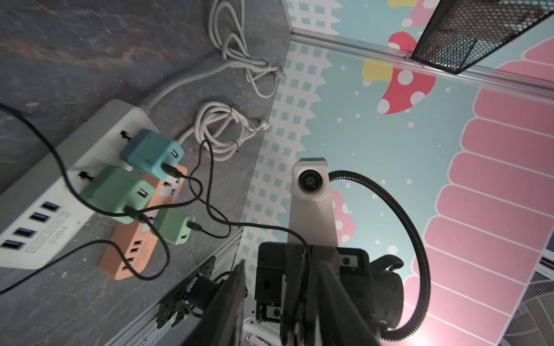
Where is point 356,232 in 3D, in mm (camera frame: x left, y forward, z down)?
(-280, 706, 219)

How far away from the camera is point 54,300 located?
0.216 m

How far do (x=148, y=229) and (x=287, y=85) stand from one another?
2.133 feet

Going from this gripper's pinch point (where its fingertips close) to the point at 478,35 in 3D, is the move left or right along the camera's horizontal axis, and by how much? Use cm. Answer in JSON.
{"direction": "right", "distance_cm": 26.9}

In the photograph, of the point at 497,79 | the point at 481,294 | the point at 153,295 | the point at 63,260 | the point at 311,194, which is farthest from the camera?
the point at 481,294

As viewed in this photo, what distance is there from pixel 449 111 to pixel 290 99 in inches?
20.92

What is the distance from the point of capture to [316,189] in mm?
179

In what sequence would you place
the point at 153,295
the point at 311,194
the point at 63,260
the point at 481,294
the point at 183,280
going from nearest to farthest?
the point at 311,194, the point at 63,260, the point at 153,295, the point at 183,280, the point at 481,294

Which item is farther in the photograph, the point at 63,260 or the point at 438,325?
the point at 438,325

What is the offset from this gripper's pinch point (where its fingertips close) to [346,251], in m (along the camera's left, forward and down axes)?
(-0.063, 0.088, 0.024)

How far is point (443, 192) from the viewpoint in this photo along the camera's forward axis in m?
0.639

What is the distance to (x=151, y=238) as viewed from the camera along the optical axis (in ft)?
0.940

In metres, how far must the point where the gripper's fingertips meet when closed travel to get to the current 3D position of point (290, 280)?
0.054

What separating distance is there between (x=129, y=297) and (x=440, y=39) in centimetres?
63.0

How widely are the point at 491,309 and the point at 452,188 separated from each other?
38.0 cm

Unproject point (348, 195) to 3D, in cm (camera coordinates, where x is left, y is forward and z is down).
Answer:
(-25.1, 71.0, 9.5)

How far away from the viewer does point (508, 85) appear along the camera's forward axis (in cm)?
57.8

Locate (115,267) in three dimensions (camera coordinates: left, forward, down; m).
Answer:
(0.212, 0.249, 0.120)

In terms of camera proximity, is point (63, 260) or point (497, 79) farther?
point (497, 79)

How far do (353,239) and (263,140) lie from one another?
476mm

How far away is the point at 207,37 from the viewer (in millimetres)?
311

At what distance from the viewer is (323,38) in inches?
27.26

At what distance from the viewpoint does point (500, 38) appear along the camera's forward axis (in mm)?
247

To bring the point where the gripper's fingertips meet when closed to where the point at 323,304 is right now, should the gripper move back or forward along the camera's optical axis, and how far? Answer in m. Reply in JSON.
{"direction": "back", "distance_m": 0.018}

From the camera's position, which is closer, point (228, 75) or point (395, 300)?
point (395, 300)

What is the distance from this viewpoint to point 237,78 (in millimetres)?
433

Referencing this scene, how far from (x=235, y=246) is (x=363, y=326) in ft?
2.573
